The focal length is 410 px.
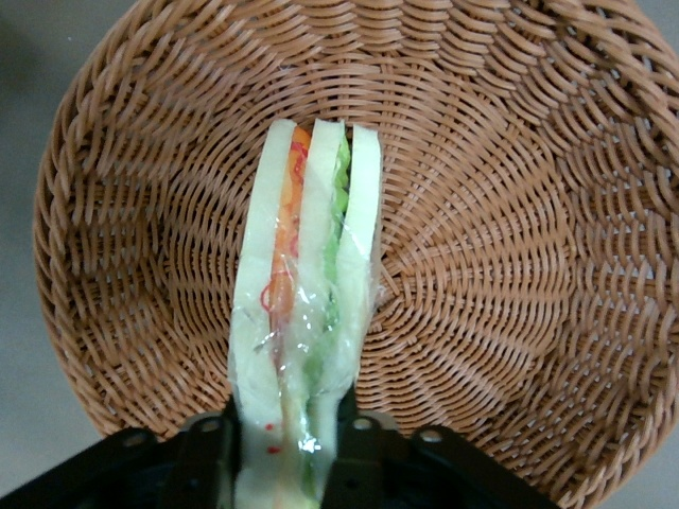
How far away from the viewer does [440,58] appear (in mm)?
182

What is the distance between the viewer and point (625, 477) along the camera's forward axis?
0.606 feet

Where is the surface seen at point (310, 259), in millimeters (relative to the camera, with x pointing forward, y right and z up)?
(143, -11, 0)

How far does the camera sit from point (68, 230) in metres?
0.18

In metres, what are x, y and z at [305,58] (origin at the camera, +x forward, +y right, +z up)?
(0.186, -0.017, 0.092)

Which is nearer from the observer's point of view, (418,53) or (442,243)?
(418,53)

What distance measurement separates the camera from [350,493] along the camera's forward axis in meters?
0.08

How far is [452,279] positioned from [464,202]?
4.0cm

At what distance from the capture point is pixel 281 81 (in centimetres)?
19.1

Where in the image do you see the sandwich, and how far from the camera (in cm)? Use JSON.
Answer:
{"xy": [309, 266], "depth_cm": 14.2}

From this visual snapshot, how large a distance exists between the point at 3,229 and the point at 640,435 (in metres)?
0.35

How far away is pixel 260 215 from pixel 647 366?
17.7cm

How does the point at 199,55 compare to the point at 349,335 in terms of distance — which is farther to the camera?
the point at 199,55

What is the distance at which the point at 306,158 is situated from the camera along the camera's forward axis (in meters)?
0.16

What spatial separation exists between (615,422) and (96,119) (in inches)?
10.29

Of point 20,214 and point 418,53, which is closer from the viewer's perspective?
point 418,53

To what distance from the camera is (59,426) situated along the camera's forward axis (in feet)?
0.90

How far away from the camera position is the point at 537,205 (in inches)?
7.77
